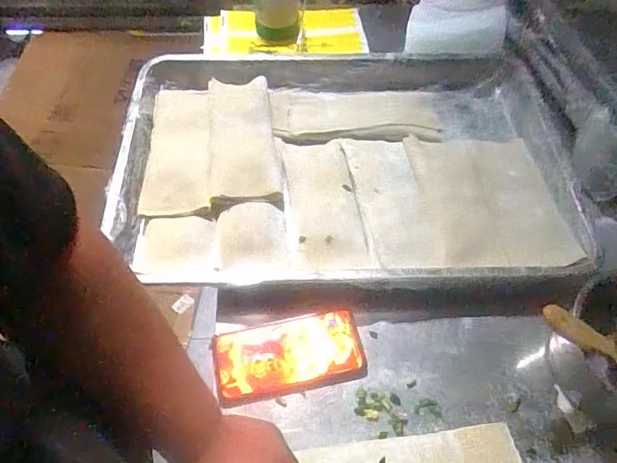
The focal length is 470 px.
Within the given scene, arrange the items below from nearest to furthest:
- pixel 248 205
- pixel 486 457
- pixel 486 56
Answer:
pixel 486 457 → pixel 248 205 → pixel 486 56

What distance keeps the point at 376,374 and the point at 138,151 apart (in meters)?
0.42

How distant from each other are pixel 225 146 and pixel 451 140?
335mm

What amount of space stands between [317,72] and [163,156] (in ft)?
0.94

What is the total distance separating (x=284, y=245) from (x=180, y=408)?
249 mm

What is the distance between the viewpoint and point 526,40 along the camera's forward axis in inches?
29.59

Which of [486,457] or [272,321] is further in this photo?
[272,321]

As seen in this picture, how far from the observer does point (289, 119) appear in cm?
70.0

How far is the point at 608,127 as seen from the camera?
613 millimetres

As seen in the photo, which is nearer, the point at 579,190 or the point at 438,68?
the point at 579,190

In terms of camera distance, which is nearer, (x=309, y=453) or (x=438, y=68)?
(x=309, y=453)

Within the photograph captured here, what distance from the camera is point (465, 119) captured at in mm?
736

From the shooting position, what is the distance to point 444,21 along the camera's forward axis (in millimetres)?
777

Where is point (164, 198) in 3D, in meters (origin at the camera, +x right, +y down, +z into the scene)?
(-0.184, -0.042, 0.604)

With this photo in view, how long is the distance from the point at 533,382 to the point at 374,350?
176mm

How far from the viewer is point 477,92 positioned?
0.76 metres

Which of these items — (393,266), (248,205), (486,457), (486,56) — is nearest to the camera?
(486,457)

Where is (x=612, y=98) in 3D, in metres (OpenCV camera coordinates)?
(0.399, -0.174, 0.622)

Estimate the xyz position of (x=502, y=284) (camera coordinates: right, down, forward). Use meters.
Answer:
(0.223, 0.060, 0.545)

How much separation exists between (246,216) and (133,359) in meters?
0.28

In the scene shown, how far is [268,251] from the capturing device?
0.58m

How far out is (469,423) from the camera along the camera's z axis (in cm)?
49.2

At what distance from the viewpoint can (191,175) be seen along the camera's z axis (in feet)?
2.02
